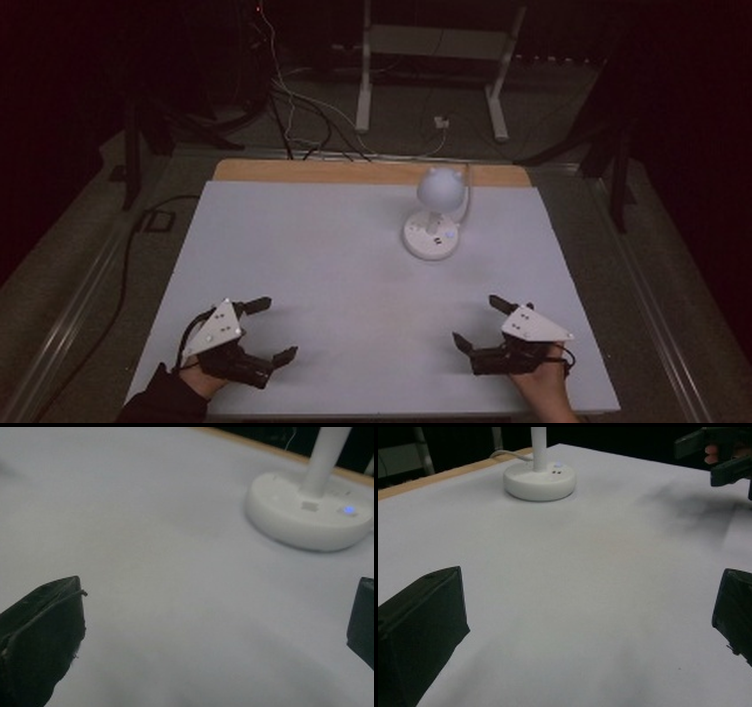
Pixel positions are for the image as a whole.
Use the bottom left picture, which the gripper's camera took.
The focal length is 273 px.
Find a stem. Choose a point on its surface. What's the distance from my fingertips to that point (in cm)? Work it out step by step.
Where the fingertips would meet: at (208, 587), depth: about 11.2 cm
Stem: at (321, 460), depth: about 23.5 cm
Forward = object depth - fingertip depth = 23.5 - 11.2 = 12.3 cm
Right of the fingertips: about 10.9 cm
Down from the fingertips: about -10.4 cm
Straight-line distance = sqrt(forward^2 + right^2 + down^2) = sqrt(12.3^2 + 10.9^2 + (-10.4)^2) = 19.4 cm
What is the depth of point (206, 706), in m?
0.139
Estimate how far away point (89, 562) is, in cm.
21.4
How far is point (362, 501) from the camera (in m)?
0.260
